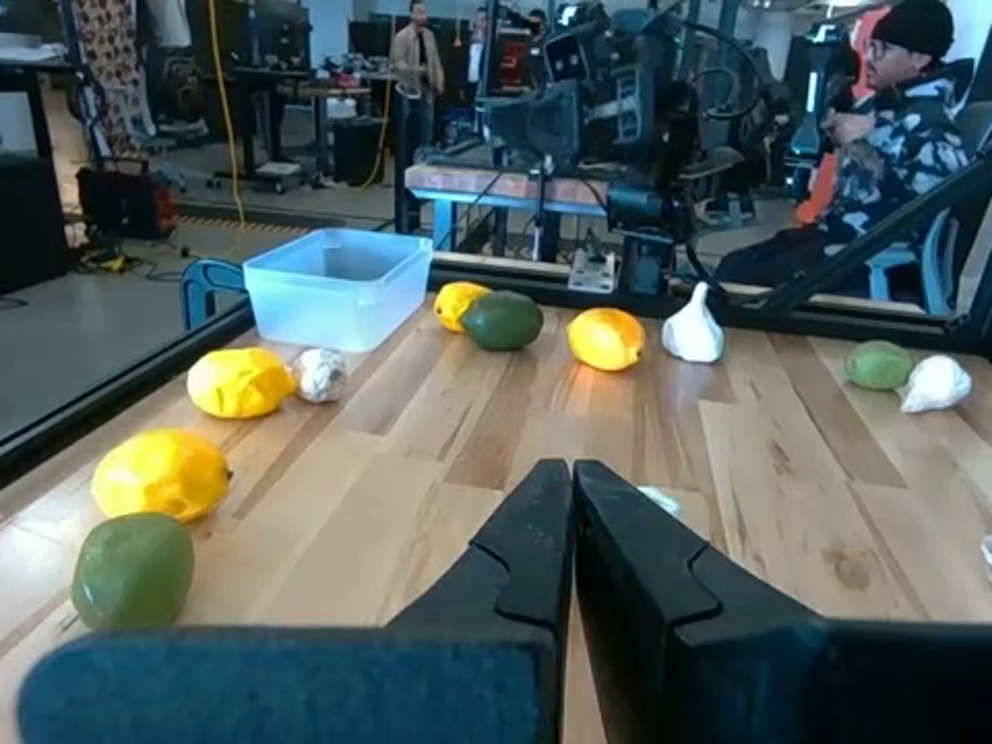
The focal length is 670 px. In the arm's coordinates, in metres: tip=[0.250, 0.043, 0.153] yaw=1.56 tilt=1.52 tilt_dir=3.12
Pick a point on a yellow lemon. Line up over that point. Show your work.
Yellow lemon: at (164, 474)
Where the gripper would land: below the picture
Error right in the picture ≈ -0.180 m
Error up in the picture ≈ 0.197 m
Picture right, in the arm's axes = (cos(yaw), sin(yaw)) = (cos(1.56), sin(1.56)) = (0.011, 1.000)
Picture up, in the arm's axes = (-sin(yaw), cos(yaw)) = (-1.000, 0.011)
Move = error right × picture right + error up × picture up = -0.180 × (0.011, 1.000) + 0.197 × (-1.000, 0.011) = (-0.199, -0.178) m
Goal = tip + move = (0.250, 0.043) + (-0.199, -0.178) = (0.051, -0.135) m
Distance to move = √((-0.199)² + (-0.178)²) = 0.267 m
Lined up before moving (within 0.02 m)? 0.267 ≥ 0.02, so no
